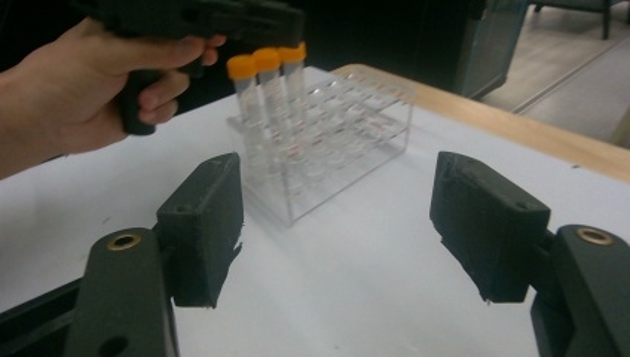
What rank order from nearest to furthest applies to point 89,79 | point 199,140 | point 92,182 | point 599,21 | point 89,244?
point 89,79
point 89,244
point 92,182
point 199,140
point 599,21

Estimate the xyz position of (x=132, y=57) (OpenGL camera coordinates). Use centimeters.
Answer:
(-11.1, 7.4, -19.7)

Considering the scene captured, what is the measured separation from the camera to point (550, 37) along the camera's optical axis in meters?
2.610

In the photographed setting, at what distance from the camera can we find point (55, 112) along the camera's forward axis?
0.663 feet

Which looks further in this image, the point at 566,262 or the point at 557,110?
the point at 557,110

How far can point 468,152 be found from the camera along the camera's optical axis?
1.098 feet

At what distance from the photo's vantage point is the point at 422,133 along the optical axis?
1.216ft

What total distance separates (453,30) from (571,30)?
2236 mm

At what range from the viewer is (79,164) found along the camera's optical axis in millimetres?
363

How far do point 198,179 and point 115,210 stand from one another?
0.886 ft

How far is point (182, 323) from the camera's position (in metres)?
0.211

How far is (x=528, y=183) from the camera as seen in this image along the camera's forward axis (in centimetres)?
29.3

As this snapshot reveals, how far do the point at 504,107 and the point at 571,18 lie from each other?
2.098 meters

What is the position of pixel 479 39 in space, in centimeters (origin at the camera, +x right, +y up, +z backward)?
(72.2, 61.0, -140.9)

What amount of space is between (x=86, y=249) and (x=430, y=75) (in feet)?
4.677

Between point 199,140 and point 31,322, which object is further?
point 199,140

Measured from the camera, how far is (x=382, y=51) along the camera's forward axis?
4.578 feet

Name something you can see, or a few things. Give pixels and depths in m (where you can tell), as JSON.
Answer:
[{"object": "clear rack", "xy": [335, 140]}, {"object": "tubes", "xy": [268, 60], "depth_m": 0.246}]
